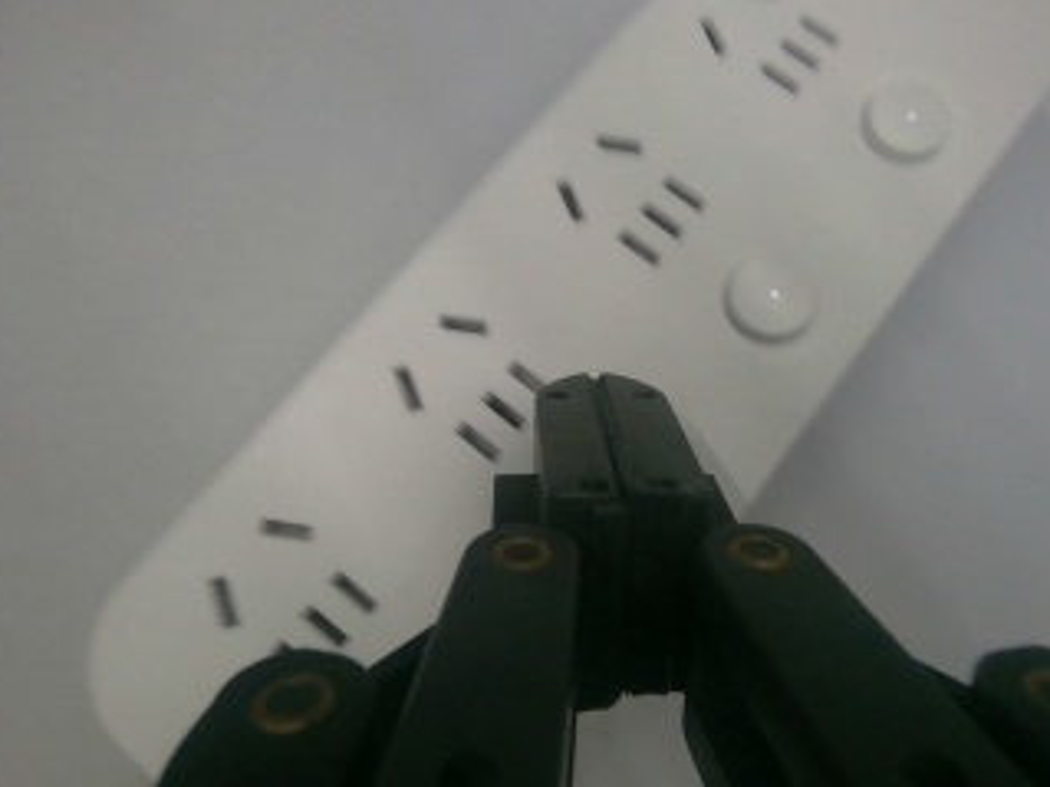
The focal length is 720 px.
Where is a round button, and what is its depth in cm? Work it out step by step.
Location: (906, 123)
Opposite edges: (864, 121), (949, 121)
Apparent size = 949 - 864 = 85 px
True size ≈ 1.5 cm
Distance from the camera = focal length · true size / apparent size = 720 · 1.5 / 85 = 12.7 cm
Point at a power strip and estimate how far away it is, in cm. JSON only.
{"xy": [682, 248], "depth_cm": 12.1}
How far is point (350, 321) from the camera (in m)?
0.15
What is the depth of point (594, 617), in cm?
7.3
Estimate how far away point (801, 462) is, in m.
0.14
